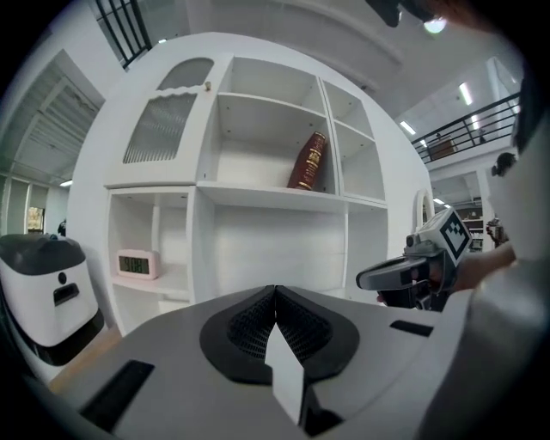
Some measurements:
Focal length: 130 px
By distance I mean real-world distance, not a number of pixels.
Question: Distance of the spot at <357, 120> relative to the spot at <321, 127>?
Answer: 36.2 cm

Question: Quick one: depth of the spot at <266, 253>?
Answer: 59.1 cm

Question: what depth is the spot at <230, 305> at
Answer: 6.5 cm

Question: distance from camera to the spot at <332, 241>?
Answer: 68.1 cm

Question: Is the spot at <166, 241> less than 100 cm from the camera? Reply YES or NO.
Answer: YES

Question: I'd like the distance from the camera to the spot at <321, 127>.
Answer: 42.3 cm

